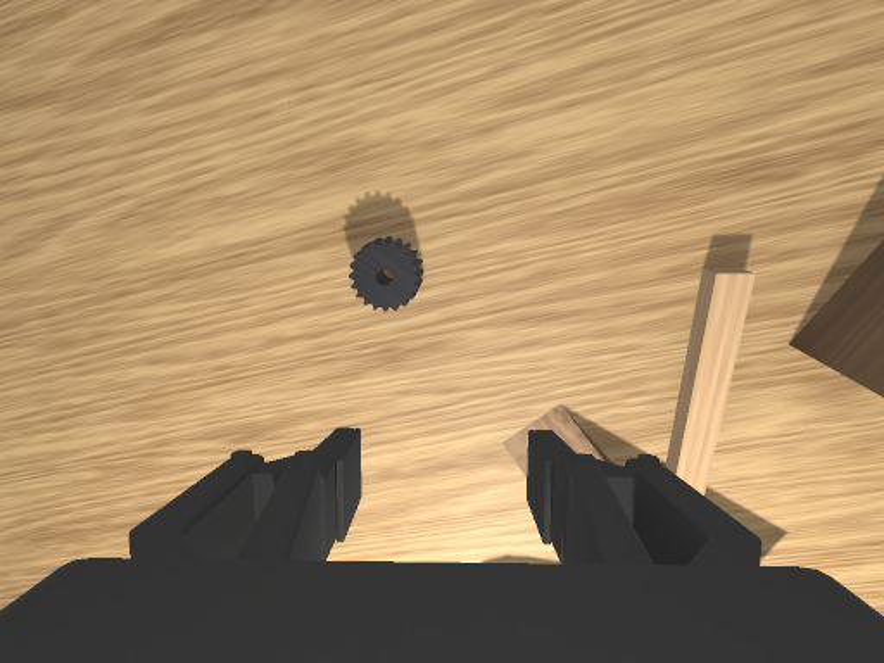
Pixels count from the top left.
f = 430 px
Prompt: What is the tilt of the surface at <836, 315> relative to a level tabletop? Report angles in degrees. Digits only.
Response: 90

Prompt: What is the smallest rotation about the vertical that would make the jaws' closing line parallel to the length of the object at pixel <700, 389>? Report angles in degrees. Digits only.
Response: 88

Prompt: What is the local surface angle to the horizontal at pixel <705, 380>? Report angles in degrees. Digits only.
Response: 1

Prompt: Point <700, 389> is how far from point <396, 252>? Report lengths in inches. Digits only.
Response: 7.1

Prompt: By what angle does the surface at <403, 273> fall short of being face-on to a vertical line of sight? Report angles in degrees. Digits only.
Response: 1

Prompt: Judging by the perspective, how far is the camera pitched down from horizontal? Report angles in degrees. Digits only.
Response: 69

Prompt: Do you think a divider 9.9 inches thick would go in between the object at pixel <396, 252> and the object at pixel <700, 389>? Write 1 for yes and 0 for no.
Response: 0

